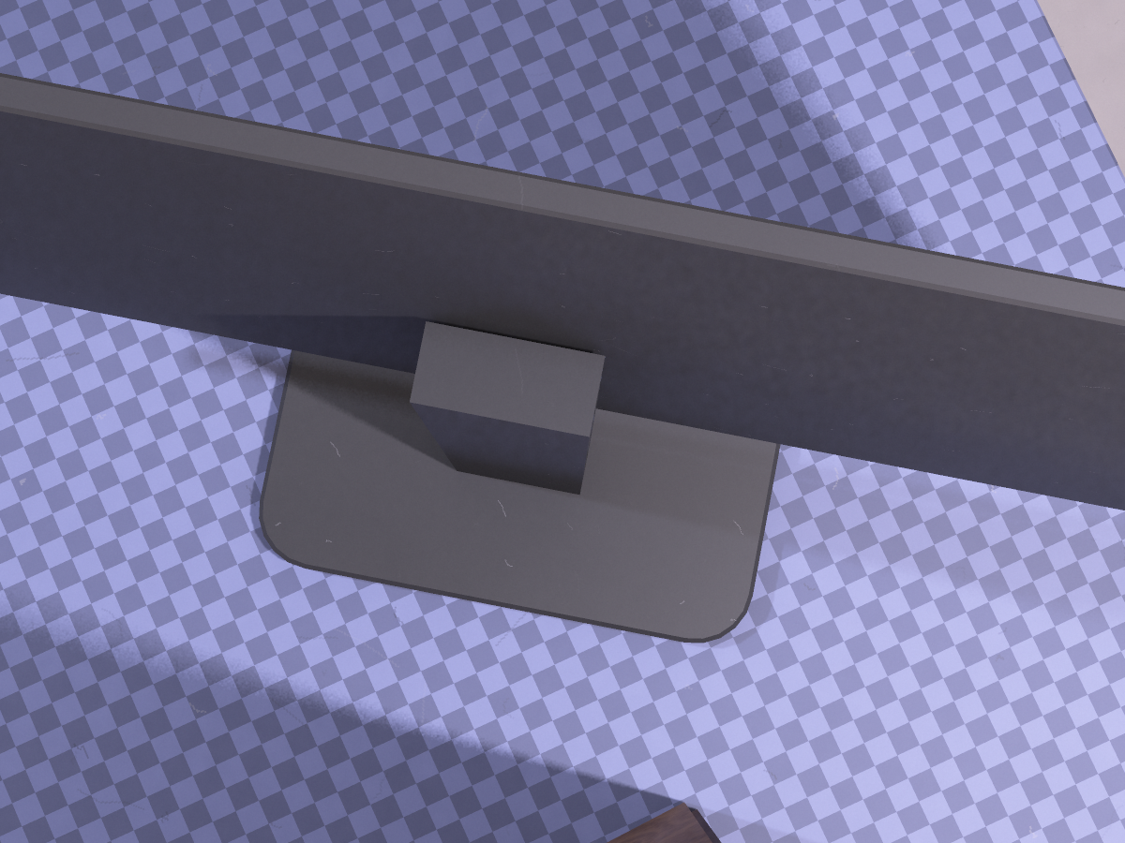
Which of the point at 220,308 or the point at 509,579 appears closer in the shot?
the point at 220,308

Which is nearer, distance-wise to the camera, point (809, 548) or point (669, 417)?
point (669, 417)

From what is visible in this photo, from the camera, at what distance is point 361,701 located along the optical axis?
0.85 meters

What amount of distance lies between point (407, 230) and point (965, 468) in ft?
1.04

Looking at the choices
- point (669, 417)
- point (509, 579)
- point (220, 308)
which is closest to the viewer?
point (220, 308)

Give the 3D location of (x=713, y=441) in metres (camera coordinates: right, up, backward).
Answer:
(0.067, -0.009, -0.852)

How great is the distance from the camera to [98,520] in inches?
33.79

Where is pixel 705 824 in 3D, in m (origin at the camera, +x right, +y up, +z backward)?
(0.058, -0.163, -0.785)

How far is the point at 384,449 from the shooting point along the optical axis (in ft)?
2.79

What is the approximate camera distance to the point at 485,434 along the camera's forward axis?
0.64 metres

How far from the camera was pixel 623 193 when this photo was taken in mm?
404

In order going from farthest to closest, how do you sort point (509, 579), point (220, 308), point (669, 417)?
point (509, 579) > point (669, 417) > point (220, 308)

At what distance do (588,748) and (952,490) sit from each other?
19.8 centimetres

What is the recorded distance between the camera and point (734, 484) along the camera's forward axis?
2.789 ft

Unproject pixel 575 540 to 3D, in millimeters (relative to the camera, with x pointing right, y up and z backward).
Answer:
(6, -52, -848)

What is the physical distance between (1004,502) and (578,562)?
19.1 centimetres

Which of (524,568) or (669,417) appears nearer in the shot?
(669,417)

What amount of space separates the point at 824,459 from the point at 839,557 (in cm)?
4.4

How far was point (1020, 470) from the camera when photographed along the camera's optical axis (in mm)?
679

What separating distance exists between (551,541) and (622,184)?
165mm

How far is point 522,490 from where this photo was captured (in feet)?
2.79

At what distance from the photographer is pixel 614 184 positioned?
874 millimetres

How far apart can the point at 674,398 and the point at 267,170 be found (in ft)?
0.91
